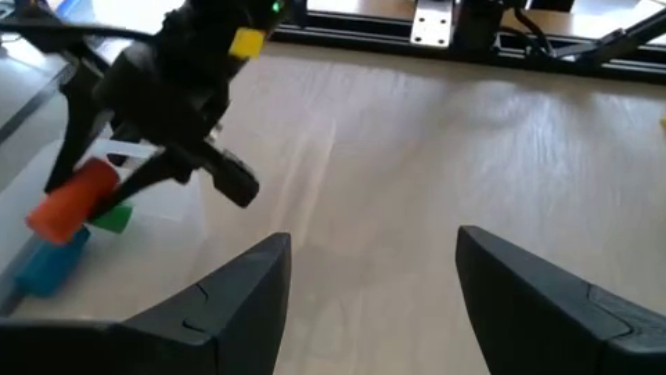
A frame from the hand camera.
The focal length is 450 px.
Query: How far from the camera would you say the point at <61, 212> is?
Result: The camera is 27.9 cm from the point at <61, 212>.
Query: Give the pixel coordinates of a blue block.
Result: <53, 263>
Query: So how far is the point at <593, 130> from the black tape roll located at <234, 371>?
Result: I don't see a black tape roll.
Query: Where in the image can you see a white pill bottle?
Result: I can't spot any white pill bottle.
